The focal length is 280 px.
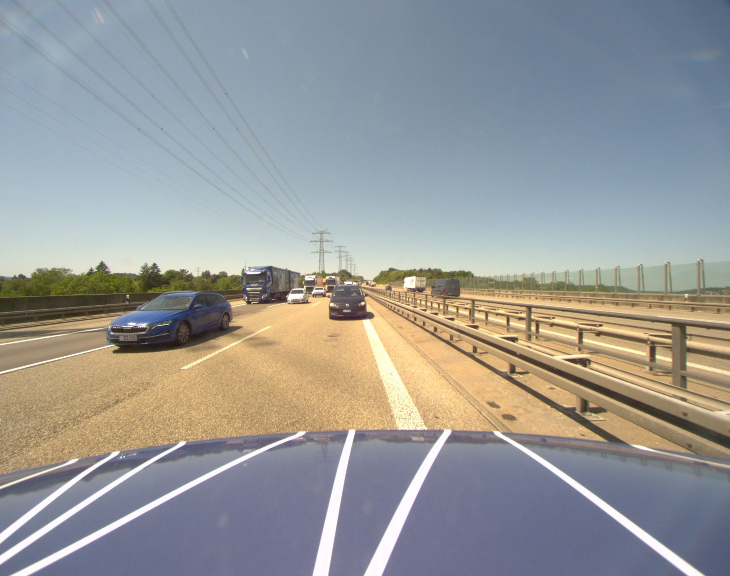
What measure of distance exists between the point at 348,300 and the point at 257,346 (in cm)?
574

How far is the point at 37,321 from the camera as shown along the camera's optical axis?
44.7 feet

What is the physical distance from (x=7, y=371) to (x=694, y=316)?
99.0 feet

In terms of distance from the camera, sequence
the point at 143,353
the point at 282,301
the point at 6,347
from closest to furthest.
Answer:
the point at 143,353
the point at 6,347
the point at 282,301

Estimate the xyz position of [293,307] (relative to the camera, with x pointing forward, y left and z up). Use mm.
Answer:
(22768, 5911, -1595)

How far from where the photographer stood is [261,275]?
2785 centimetres

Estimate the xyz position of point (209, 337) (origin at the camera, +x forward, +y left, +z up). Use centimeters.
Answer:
(960, 546, -174)

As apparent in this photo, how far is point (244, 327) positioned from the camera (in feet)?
38.8

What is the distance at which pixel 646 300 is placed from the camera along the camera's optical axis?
2279cm

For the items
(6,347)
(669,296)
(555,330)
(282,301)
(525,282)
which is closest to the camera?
(555,330)

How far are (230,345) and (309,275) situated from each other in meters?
55.6

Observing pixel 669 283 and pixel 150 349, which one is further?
pixel 669 283

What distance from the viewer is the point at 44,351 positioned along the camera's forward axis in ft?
25.7

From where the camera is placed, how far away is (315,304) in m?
25.2

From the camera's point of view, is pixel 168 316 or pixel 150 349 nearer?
pixel 150 349

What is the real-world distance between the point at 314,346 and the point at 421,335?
3267 mm

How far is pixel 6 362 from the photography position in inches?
260

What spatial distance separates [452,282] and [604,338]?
2839 centimetres

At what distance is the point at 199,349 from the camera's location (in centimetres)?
786

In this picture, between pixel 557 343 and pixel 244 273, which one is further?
pixel 244 273

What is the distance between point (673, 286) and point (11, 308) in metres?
41.5

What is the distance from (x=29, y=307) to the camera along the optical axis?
544 inches

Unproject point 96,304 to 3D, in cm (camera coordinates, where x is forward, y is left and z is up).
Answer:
(1767, 1765, -106)
